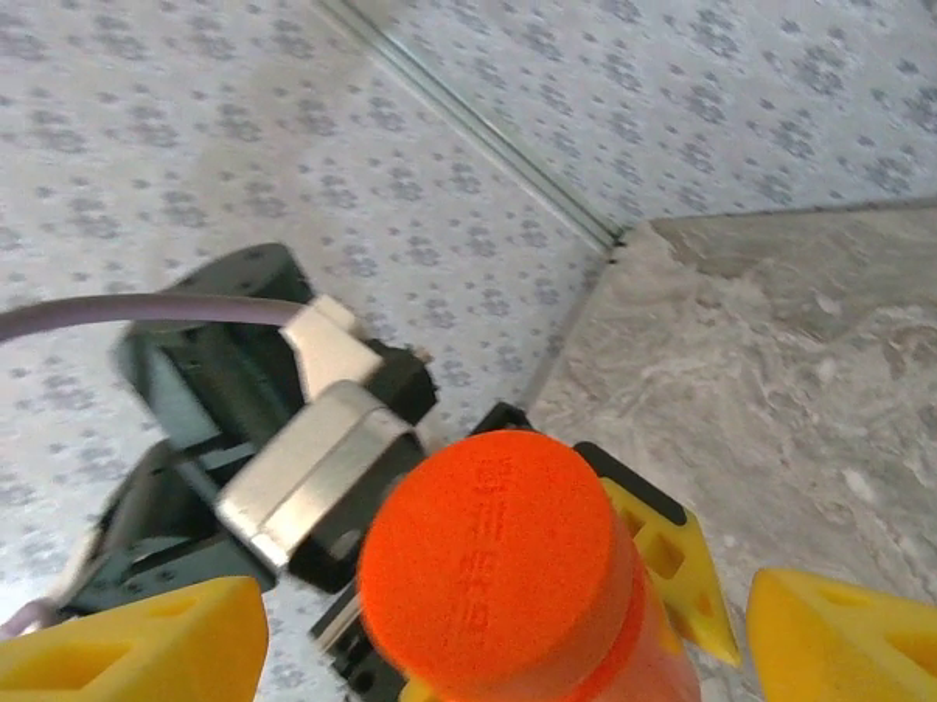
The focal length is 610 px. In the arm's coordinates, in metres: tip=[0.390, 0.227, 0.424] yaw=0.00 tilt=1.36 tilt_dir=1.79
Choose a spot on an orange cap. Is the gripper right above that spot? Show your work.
Orange cap: pixel (499, 566)
Spot straight below the gripper: (506, 603)
Offset right in the picture ≈ 0.010 m
Offset up in the picture ≈ -0.002 m
Picture right, in the arm's axes = (cos(yaw), sin(yaw)) = (cos(0.00), sin(0.00)) = (1.000, 0.000)
Picture up, in the arm's axes = (-sin(yaw), cos(yaw)) = (0.000, 1.000)
Move = offset right * picture right + offset up * picture up = 0.010 * (1.000, 0.000) + (-0.002) * (0.000, 1.000) = (0.010, -0.002) m
Target = tip + move = (0.390, 0.227) + (0.010, -0.002) = (0.400, 0.225) m
Length of the move = sqrt(0.010^2 + (-0.002)^2) = 0.010 m
Lined up (within 0.02 m)? 0.010 < 0.02, so yes
